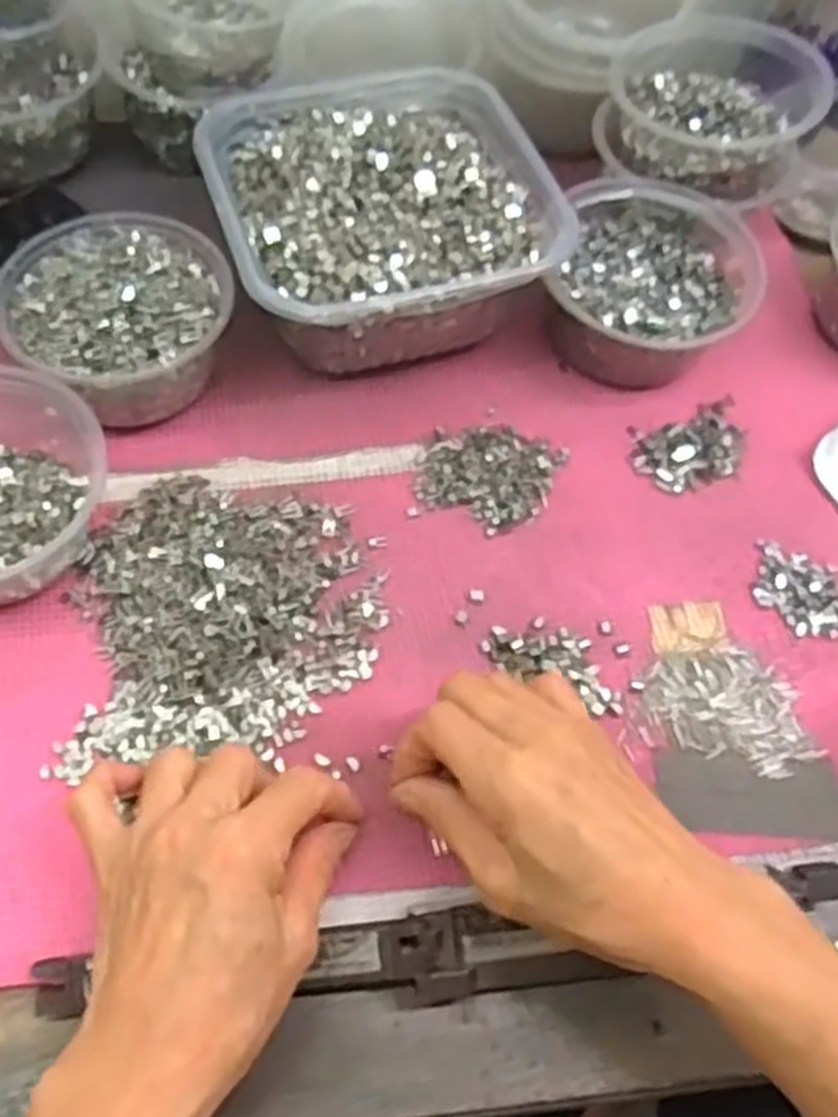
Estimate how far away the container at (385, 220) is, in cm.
53.8
